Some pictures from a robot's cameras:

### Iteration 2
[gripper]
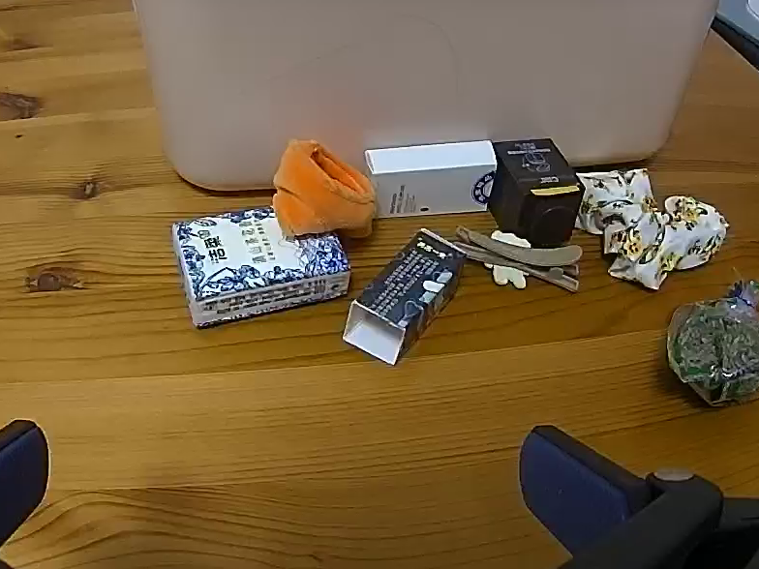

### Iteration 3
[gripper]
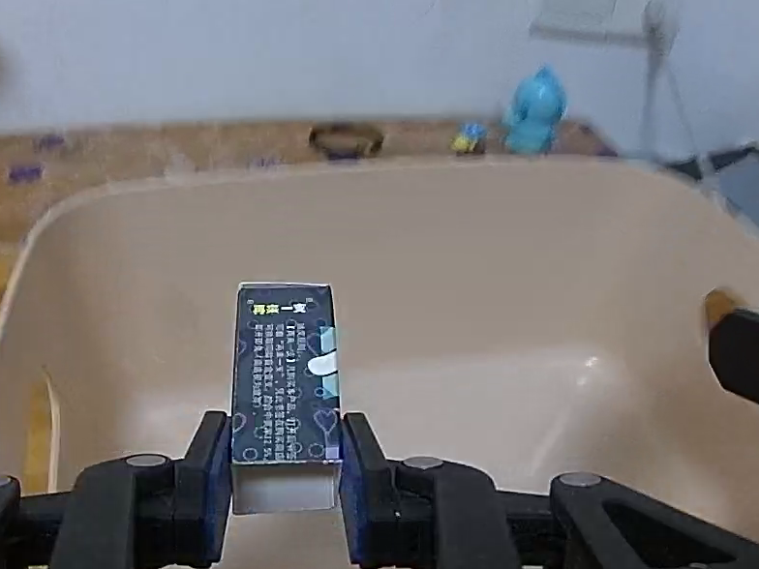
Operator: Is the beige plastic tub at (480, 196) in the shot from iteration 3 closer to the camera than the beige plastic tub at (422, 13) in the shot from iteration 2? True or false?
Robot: False.
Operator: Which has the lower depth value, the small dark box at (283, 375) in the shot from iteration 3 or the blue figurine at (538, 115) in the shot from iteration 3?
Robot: The small dark box.
